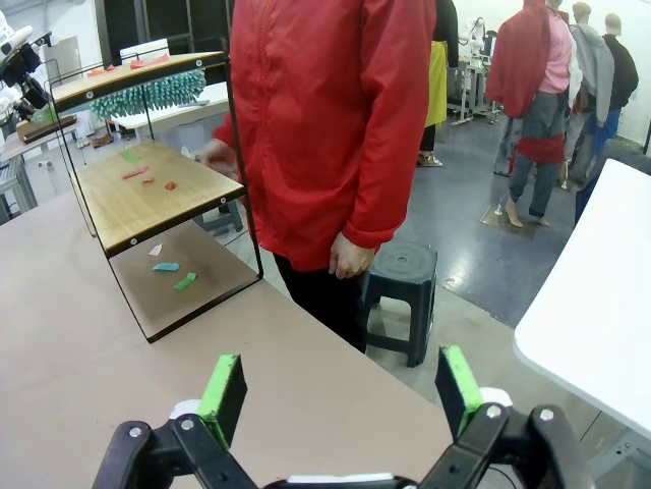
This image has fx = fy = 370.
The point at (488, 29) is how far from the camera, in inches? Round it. Somewhere near 152 in.
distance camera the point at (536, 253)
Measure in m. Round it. Estimated at 1.98 m.
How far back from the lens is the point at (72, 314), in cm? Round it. Roughly 51 cm.
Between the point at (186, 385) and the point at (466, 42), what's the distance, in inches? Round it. It's about 181 in.
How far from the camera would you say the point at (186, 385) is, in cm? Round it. That's 42 cm.
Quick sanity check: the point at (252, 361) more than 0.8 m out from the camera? No
